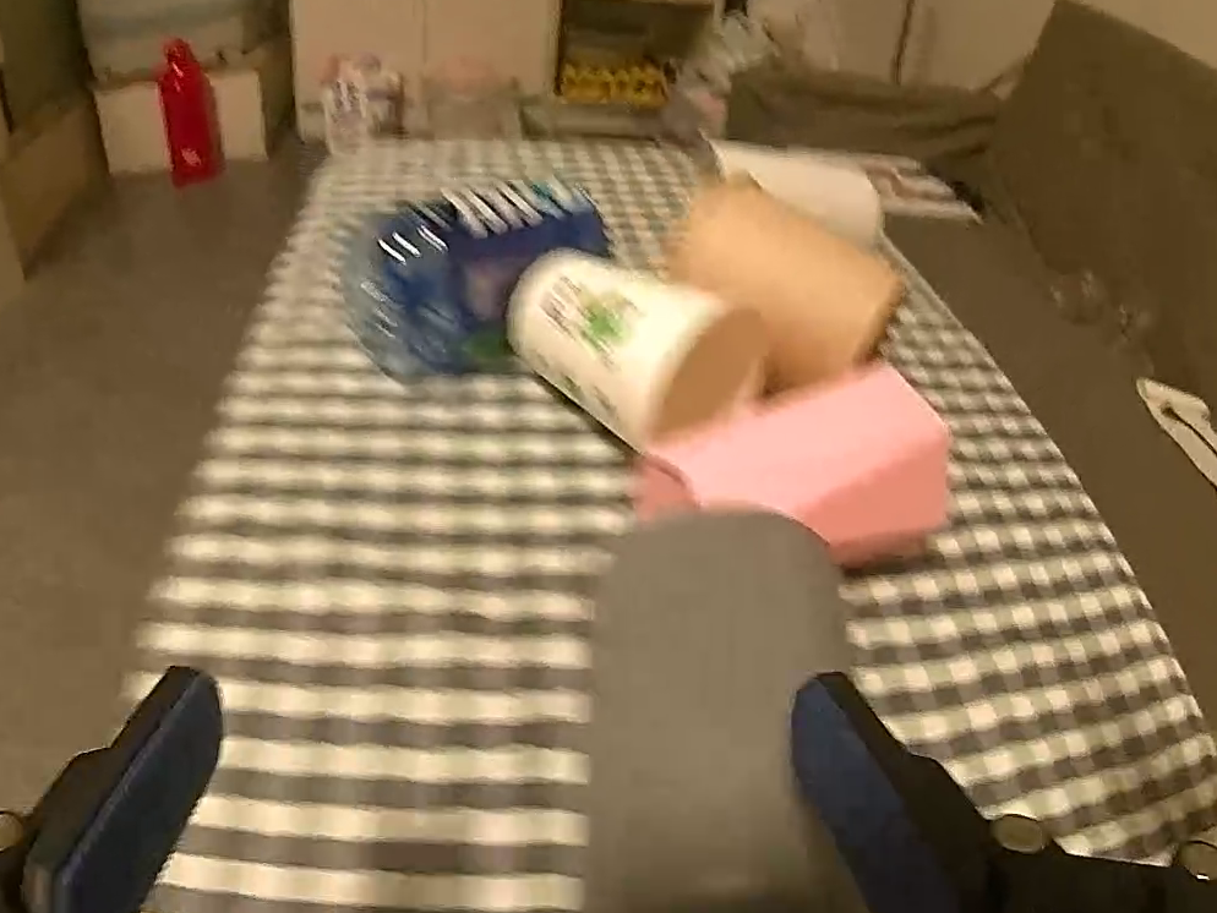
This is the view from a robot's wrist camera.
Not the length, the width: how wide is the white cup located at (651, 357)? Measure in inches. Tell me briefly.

Looks like 2.3 inches.

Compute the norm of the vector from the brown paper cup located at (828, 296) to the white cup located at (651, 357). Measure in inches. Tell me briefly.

I get 3.4 inches.

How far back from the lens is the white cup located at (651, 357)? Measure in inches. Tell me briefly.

Close to 9.6 inches.

